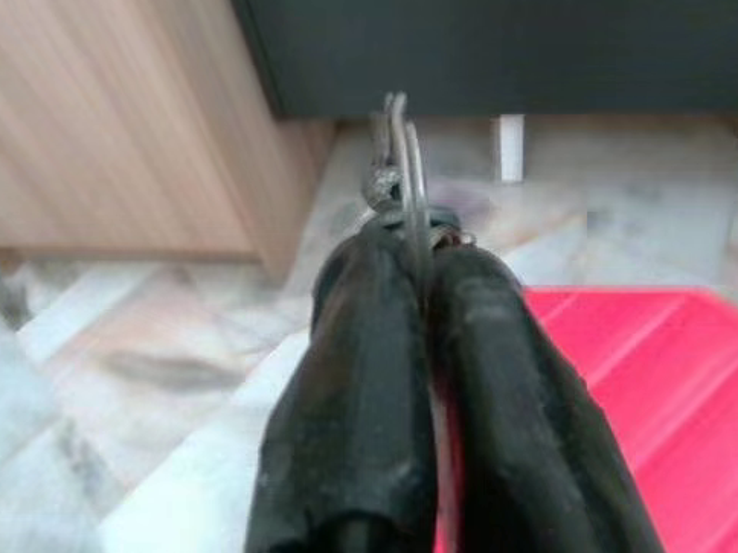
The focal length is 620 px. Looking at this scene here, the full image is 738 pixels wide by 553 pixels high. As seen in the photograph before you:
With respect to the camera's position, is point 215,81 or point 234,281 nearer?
point 215,81

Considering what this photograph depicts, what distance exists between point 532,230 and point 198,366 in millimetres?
594

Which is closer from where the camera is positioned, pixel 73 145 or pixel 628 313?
pixel 628 313

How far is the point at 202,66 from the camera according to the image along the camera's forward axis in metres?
0.796

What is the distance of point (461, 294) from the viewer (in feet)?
0.242

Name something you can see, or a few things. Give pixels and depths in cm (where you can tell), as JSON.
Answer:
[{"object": "key ring", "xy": [401, 163]}, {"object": "red stool", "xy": [665, 421], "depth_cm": 34.4}]

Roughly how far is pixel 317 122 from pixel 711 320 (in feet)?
2.954

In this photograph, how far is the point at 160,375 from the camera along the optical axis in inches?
38.80

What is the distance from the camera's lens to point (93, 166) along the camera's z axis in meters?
0.904

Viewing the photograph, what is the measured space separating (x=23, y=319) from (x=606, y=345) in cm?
106.9

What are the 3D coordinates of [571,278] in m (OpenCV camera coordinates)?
(0.317, 0.003, 0.959)

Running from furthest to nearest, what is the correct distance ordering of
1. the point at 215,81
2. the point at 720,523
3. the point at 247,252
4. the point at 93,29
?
1. the point at 247,252
2. the point at 215,81
3. the point at 93,29
4. the point at 720,523

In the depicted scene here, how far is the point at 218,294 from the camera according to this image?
1.072 meters

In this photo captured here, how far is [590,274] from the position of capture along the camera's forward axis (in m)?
0.956

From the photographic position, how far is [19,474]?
0.924 m

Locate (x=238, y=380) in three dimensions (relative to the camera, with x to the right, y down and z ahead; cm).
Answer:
(-20.3, 16.1, 95.5)

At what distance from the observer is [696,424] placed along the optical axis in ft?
1.113

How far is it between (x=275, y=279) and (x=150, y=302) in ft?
0.770
